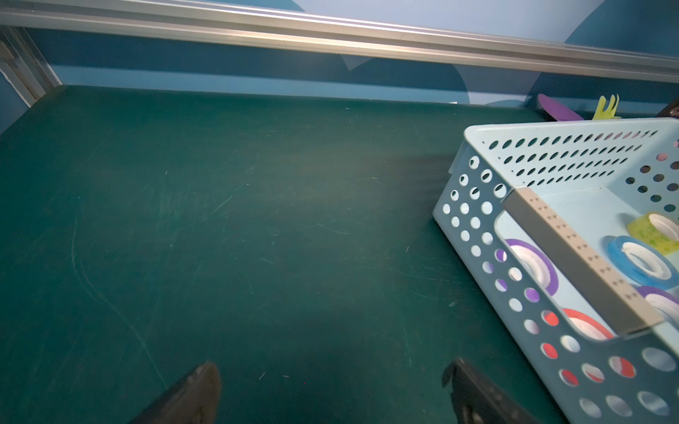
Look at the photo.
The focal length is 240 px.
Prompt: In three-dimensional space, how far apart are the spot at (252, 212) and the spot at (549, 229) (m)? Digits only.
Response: 0.205

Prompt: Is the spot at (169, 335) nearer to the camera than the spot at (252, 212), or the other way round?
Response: spot at (169, 335)

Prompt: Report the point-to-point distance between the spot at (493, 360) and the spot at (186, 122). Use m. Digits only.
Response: 0.362

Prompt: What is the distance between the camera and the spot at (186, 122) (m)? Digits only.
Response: 0.277

